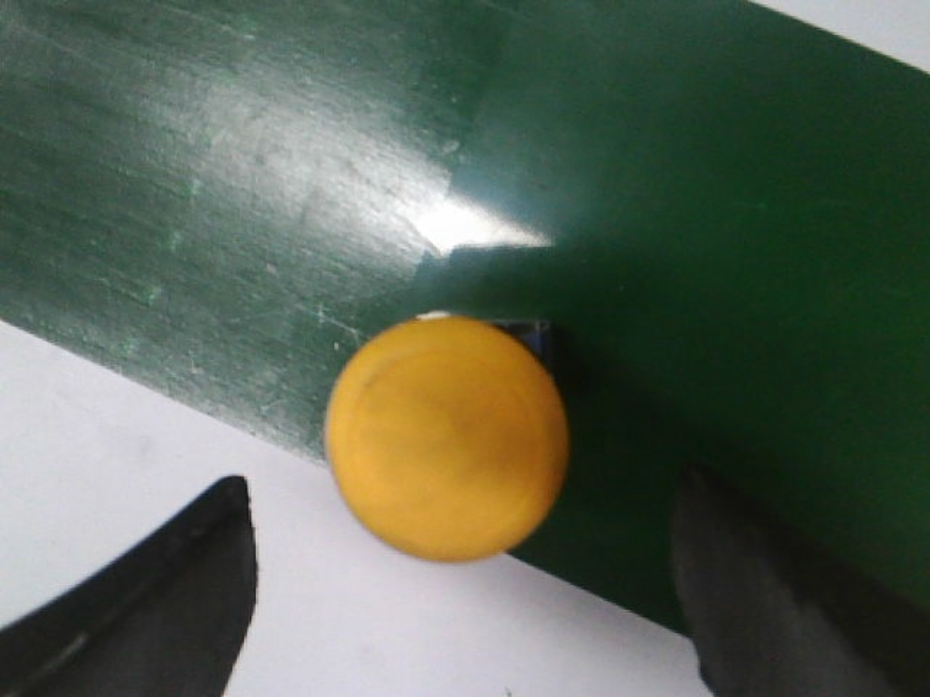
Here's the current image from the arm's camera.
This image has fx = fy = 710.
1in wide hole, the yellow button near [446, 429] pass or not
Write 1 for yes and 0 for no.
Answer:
0
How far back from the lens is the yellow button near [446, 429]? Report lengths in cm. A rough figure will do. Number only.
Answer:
12
